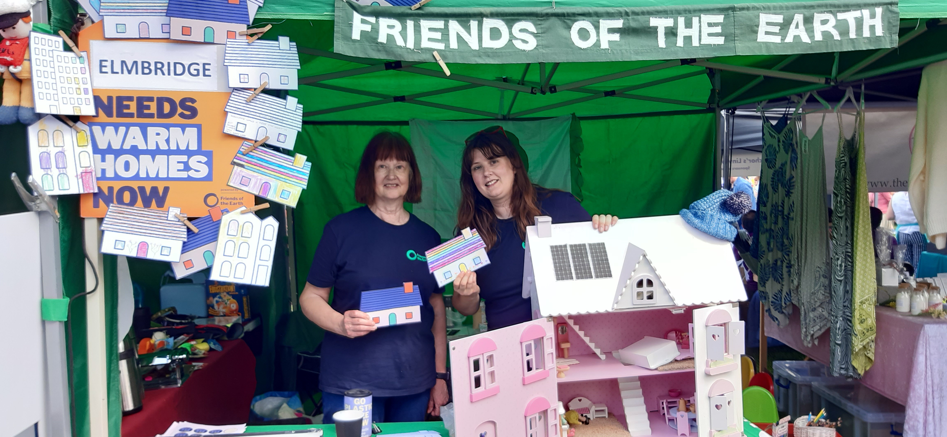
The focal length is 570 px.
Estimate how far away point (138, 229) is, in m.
1.822
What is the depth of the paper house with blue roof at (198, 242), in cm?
188.2
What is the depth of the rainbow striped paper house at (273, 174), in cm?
189.6
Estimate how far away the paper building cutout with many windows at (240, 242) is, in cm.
188.0
